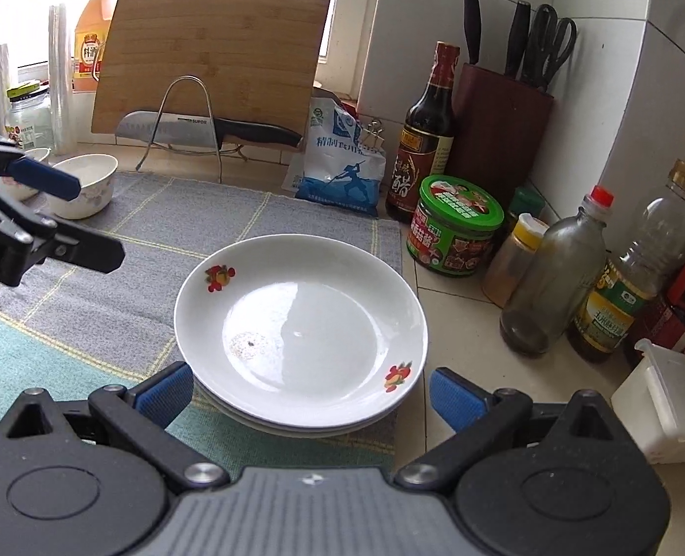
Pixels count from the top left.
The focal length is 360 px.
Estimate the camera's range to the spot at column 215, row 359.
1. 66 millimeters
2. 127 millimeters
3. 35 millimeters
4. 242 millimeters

4.

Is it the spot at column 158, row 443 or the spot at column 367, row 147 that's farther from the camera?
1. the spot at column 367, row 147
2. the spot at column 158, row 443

1.

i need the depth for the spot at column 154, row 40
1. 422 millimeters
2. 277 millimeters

1.

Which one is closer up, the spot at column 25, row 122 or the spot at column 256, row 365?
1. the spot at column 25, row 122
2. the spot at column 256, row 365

2.

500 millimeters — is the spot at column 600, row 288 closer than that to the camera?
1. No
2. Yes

2.

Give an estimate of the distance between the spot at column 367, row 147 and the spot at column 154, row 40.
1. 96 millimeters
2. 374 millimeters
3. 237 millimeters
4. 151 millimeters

2.

